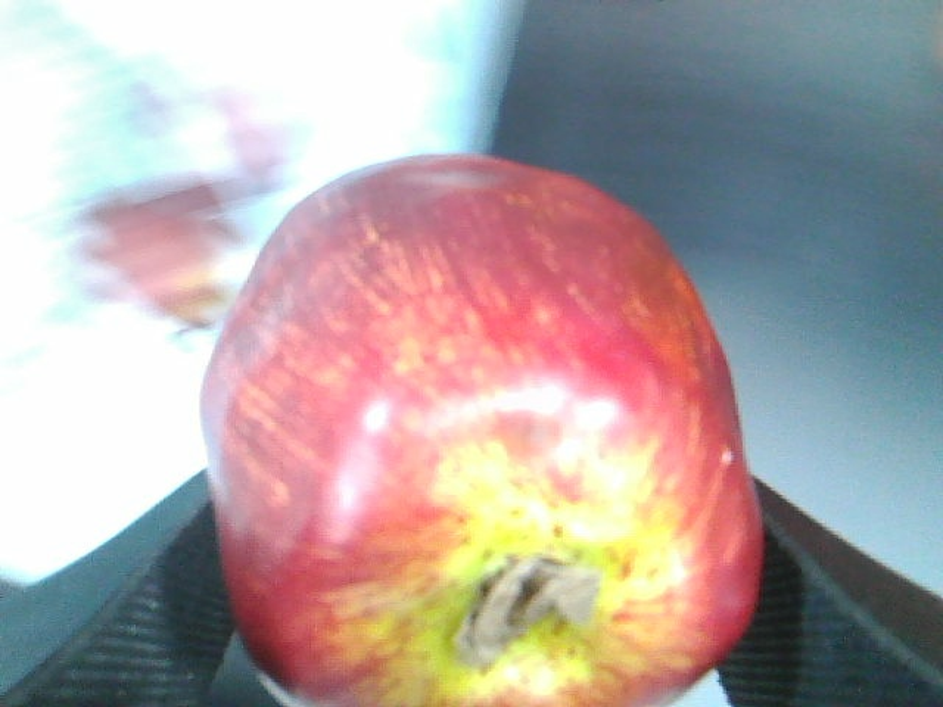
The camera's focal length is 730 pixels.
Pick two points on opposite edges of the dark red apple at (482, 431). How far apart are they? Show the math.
Actual span ≈ 6.7 cm
Endpoints: (205, 431), (738, 431)
Apparent span = 738 − 205 = 533 px
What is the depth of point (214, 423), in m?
0.09
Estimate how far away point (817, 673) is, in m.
0.06
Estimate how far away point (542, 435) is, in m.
0.08
